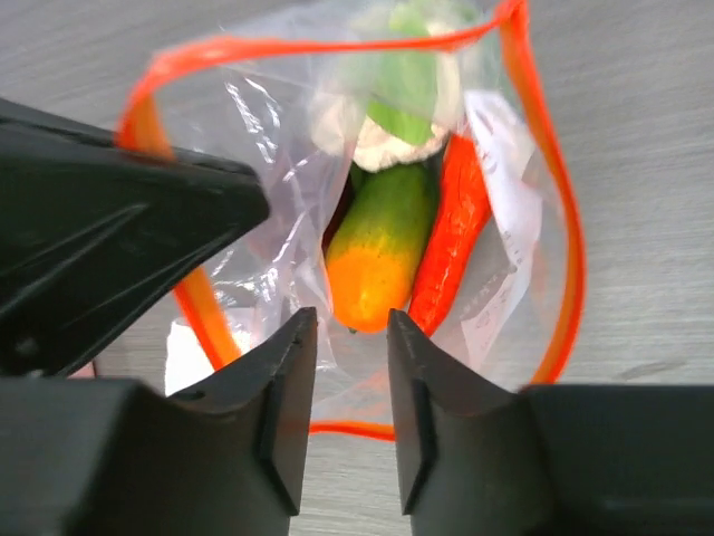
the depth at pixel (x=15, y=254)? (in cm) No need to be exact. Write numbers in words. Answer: ten centimetres
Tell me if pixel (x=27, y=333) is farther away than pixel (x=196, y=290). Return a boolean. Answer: false
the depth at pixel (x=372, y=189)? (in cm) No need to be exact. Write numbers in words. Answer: twenty-seven centimetres
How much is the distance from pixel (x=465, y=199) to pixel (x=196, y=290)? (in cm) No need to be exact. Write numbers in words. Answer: sixteen centimetres
